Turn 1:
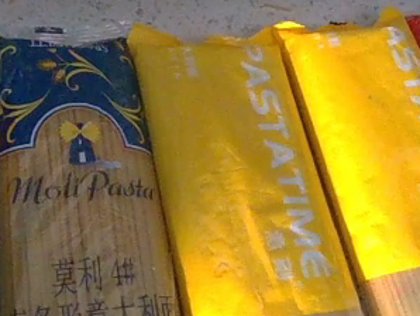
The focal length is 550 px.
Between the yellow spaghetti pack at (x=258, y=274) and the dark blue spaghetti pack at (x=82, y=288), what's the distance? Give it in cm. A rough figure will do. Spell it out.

Eight centimetres

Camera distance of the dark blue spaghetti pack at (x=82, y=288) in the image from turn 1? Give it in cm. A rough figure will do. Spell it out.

Twenty-one centimetres

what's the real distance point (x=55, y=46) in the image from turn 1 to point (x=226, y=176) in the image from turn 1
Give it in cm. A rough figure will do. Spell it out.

Ten centimetres

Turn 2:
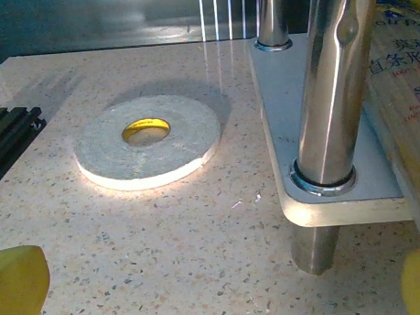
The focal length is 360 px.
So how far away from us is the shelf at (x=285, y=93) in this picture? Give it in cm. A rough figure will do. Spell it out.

Twenty-three centimetres

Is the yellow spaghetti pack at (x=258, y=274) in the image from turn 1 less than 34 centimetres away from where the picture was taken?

Yes

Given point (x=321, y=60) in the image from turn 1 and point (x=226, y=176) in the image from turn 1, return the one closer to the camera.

Point (x=226, y=176) in the image from turn 1

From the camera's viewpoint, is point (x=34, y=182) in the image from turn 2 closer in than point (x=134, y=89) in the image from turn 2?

Yes

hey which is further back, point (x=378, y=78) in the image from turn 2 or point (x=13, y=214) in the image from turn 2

Point (x=13, y=214) in the image from turn 2

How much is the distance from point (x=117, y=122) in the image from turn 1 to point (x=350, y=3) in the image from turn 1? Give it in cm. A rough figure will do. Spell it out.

Nineteen centimetres

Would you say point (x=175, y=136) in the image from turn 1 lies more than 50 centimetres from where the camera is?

No

